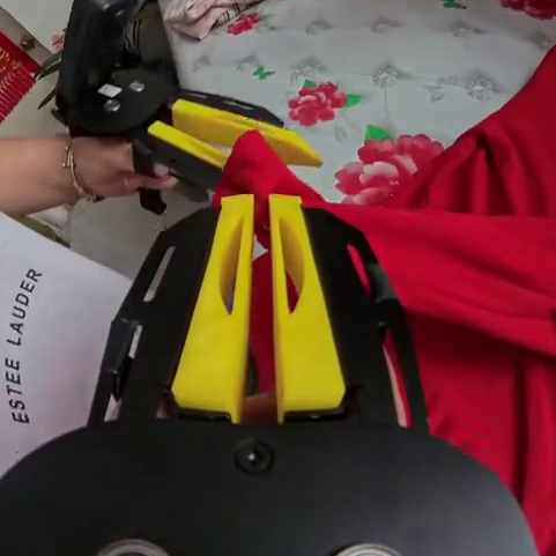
- From this vantage point, how far off is point (197, 482)?
(A) 48mm
(B) 69mm
(C) 34mm
- (A) 48mm
- How far away from the viewer does point (367, 88) sit?
(A) 525mm
(B) 213mm
(C) 825mm
(D) 335mm
- (D) 335mm
- Of point (266, 52) and point (416, 148), is the latter farther from the camera?
(A) Yes
(B) No
- (B) No
- In this photo, does point (317, 338) lie less than 200mm from the point the shot was taken from?
(A) No
(B) Yes
- (B) Yes
- I need the actual distance from point (367, 88) to point (317, 338), not the on-screen one.
(A) 363mm
(B) 156mm
(C) 238mm
(D) 102mm
- (A) 363mm
- Distance of point (243, 49) from the lens?
(A) 291mm
(B) 187mm
(C) 120mm
(D) 453mm
- (D) 453mm
- How far from the camera would you say point (390, 435) is?
(A) 55mm
(B) 234mm
(C) 114mm
- (A) 55mm
